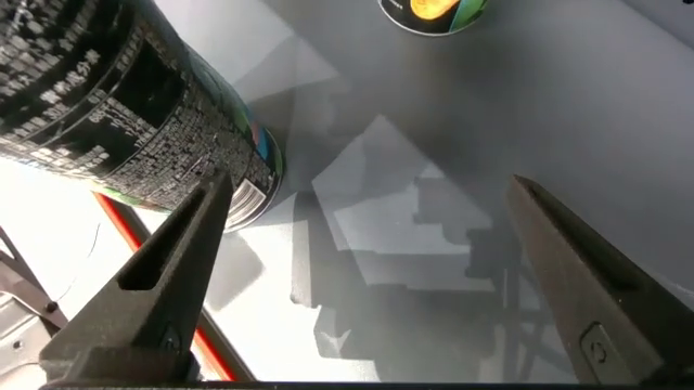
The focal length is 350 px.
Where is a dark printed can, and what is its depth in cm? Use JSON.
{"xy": [435, 17], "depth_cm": 19.8}
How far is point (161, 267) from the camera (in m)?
0.083
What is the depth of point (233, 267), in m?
0.184
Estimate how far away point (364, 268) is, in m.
0.179
